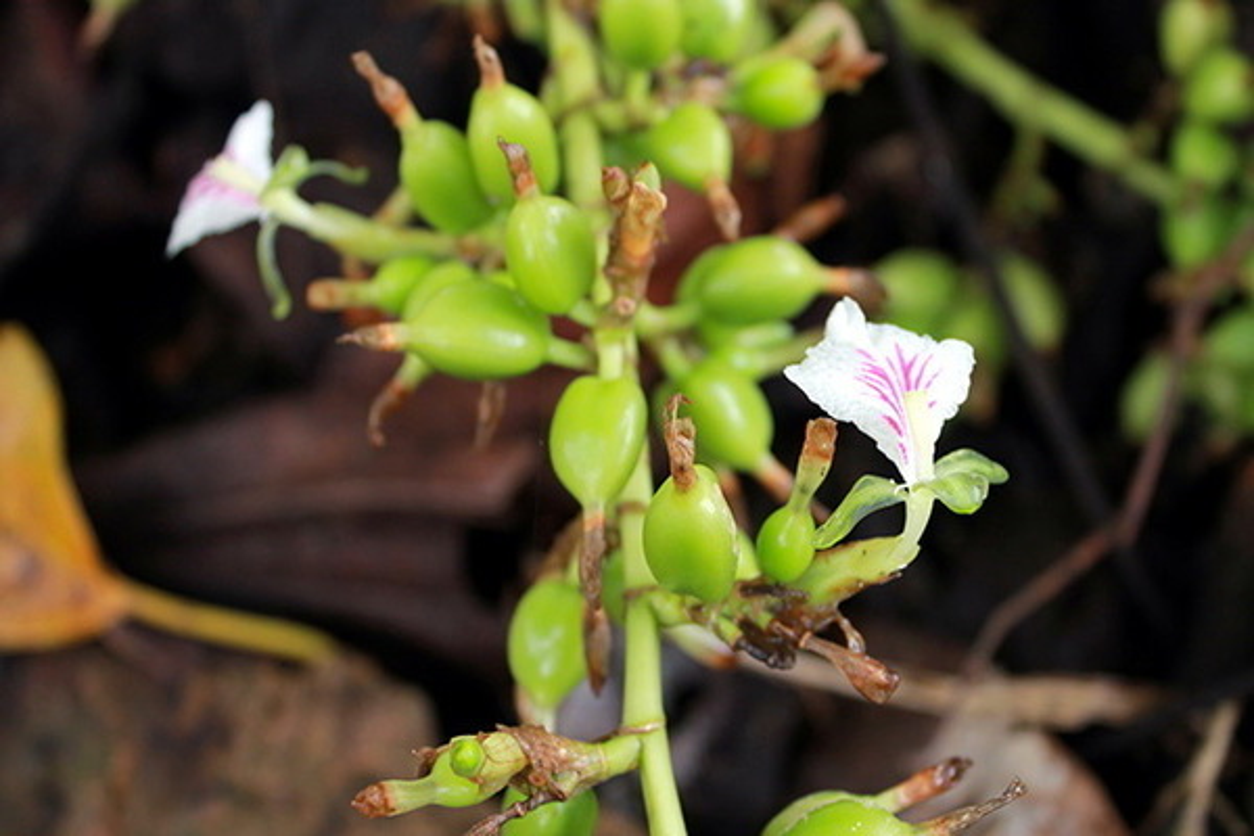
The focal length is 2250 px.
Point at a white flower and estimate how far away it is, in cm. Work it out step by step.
Position in the image: (887, 385)
Edge pixels: (820, 343), (947, 419)
Apparent size = √((947 - 820)² + (419 - 343)²) = 148 px
True size ≈ 1.7 cm
Distance = focal length · true size / apparent size = 2250 · 1.7 / 148 = 25.8 cm
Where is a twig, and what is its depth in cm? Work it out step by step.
Position in the image: (1000, 694)
Edge pixels: (753, 669), (1158, 707)
Apparent size = √((1158 - 753)² + (707 - 669)²) = 407 px
True size ≈ 7.0 cm
Distance = focal length · true size / apparent size = 2250 · 7.0 / 407 = 38.7 cm
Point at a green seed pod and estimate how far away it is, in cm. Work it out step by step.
Position in the image: (508, 126)
Edge pixels: (479, 38), (513, 201)
Apparent size = √((513 - 479)² + (201 - 38)²) = 167 px
True size ≈ 2.1 cm
Distance = focal length · true size / apparent size = 2250 · 2.1 / 167 = 28.3 cm
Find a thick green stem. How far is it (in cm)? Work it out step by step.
Position in the image: (642, 619)
Edge pixels: (617, 327), (659, 832)
Apparent size = √((659 - 617)² + (832 - 327)²) = 507 px
True size ≈ 6.0 cm
Distance = focal length · true size / apparent size = 2250 · 6.0 / 507 = 26.6 cm
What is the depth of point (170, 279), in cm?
44.1
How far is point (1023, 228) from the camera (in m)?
0.42
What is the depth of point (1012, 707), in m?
0.39
